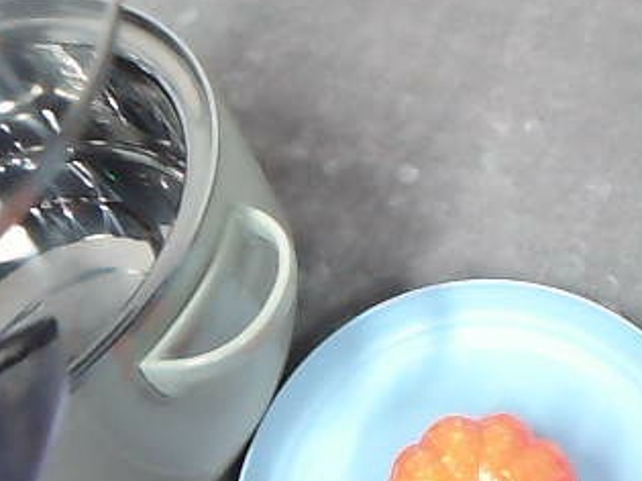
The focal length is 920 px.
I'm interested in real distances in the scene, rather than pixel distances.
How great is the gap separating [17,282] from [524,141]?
0.28 m

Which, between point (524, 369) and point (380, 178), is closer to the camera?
point (524, 369)

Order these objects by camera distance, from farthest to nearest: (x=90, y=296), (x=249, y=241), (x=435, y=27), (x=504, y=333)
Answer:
(x=435, y=27) > (x=90, y=296) > (x=504, y=333) > (x=249, y=241)

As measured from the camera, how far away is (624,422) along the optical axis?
0.39m

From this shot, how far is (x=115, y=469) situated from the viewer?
34.6 centimetres

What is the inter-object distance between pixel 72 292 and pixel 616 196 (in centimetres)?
28.4

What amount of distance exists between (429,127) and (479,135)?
3.0 centimetres

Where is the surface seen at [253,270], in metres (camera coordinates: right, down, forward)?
(-0.026, 0.011, 0.360)

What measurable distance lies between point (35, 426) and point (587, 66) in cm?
44.1

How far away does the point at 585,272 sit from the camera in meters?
0.43

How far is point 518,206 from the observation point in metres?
0.46

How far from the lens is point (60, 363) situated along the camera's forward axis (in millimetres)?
129

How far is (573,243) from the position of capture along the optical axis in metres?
0.44

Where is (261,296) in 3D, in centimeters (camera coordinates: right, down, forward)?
(-2.3, 2.2, 36.7)

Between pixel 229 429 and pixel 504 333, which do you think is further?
pixel 504 333

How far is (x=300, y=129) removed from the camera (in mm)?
526

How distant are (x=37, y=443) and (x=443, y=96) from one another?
421 millimetres

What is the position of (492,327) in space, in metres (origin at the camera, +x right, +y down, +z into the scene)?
(0.078, 0.039, 0.417)

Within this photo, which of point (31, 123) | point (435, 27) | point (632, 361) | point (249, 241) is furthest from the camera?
point (435, 27)

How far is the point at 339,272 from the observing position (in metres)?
0.47

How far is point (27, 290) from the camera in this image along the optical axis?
1.642 ft

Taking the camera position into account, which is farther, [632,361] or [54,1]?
[54,1]

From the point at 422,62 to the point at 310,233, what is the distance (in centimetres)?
13.1
